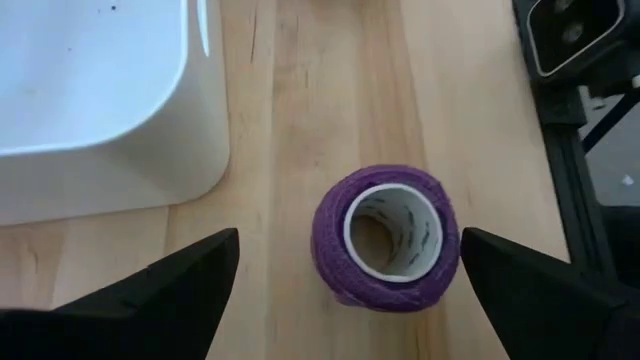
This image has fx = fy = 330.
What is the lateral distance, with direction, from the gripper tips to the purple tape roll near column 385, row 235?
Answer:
1.9 cm to the right
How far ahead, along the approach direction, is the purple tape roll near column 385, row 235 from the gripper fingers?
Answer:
3.5 cm
